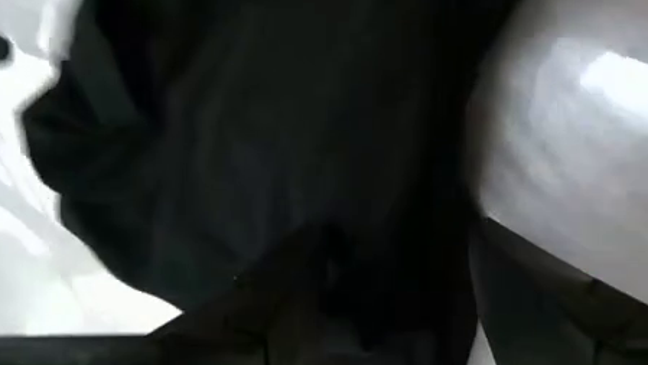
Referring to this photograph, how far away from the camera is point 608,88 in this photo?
0.11 m

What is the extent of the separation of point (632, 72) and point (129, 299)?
0.782 feet

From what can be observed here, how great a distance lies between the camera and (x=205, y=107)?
18.2 cm

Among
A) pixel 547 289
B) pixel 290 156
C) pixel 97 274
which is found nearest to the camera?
pixel 547 289

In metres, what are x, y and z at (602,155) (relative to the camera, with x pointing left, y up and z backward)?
(-0.068, 0.007, -0.109)

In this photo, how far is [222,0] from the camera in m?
0.18

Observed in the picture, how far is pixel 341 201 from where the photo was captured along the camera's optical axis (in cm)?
14.5

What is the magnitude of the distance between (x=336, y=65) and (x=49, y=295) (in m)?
0.26

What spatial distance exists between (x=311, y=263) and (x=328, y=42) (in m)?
0.09

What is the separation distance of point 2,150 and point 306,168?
0.29 metres

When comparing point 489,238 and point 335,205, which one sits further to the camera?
point 335,205

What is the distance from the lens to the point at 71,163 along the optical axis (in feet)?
0.65

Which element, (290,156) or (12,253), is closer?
(290,156)

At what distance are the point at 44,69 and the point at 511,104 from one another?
0.950 ft

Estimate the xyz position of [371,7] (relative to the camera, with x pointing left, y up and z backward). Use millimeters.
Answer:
(-14, 52, -137)

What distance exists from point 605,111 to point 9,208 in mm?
367

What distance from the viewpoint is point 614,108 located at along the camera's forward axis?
4.24 inches

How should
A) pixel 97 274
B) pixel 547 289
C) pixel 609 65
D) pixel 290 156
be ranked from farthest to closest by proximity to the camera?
1. pixel 97 274
2. pixel 290 156
3. pixel 609 65
4. pixel 547 289

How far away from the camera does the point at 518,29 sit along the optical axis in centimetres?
12.2

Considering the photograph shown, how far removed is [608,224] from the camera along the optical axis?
0.358ft

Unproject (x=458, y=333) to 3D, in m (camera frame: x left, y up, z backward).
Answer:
(-0.040, -0.045, -0.138)

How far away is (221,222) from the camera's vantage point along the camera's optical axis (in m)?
0.18

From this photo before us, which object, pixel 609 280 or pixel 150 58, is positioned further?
pixel 150 58
